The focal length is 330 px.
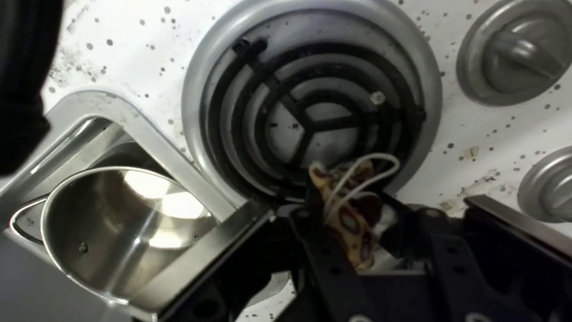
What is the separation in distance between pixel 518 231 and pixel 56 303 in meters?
0.380

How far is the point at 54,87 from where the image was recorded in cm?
17.6

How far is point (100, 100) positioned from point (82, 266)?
148 millimetres

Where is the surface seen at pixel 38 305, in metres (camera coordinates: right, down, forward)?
(-0.231, 0.132, 0.304)

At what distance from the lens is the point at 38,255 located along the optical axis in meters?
0.319

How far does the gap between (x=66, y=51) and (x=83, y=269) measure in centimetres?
17.0

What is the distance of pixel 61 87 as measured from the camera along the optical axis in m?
0.176

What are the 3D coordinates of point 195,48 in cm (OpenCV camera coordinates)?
(-4.6, -5.7, 16.5)

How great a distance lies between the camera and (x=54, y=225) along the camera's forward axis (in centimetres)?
23.3

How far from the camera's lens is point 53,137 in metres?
0.190

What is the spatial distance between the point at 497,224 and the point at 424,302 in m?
0.048

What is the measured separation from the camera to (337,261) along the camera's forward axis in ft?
0.290

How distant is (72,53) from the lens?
16.7 centimetres

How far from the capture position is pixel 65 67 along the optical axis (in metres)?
0.170

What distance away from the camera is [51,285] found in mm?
318

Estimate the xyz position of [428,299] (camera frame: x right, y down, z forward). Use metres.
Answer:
(0.036, 0.035, 0.084)
